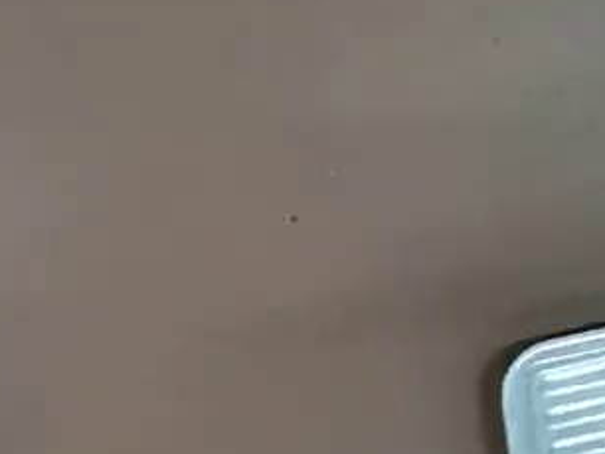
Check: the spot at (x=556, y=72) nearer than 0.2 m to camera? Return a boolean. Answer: False
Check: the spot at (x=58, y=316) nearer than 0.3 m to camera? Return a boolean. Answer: False
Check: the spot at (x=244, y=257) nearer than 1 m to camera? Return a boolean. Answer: True
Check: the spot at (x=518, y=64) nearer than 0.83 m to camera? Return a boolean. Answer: True
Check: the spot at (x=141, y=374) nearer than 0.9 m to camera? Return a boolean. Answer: True
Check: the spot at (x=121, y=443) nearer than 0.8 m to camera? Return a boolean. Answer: True
